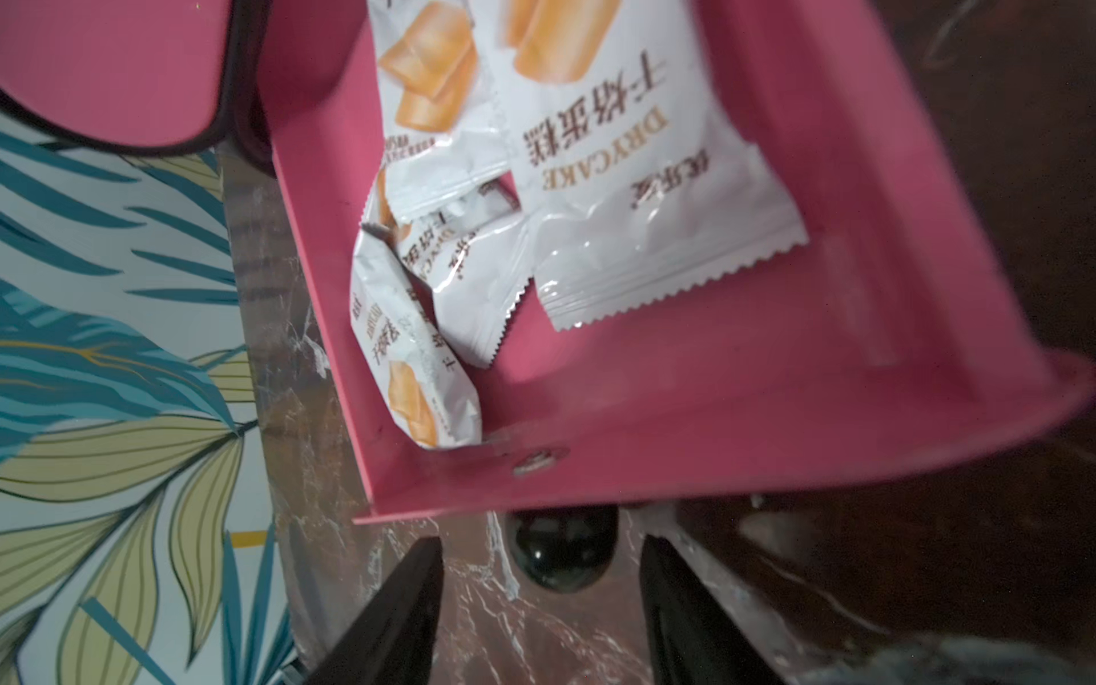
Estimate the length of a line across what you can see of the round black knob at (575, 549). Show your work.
Physical size ~ 2.5 cm
Edges: (511, 553), (615, 547)
Size in the image = sqrt((615 - 511)**2 + (553 - 547)**2) = 104 px
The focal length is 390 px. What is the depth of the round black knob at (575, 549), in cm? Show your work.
Depth = focal length * physical size / size in the image = 390 * 2.5 / 104 = 9.4 cm
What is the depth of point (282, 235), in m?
0.313
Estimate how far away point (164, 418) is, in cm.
43.3
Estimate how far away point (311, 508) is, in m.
0.324
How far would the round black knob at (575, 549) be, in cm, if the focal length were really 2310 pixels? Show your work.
Depth = focal length * physical size / size in the image = 2310 * 2.5 / 104 = 55.5 cm
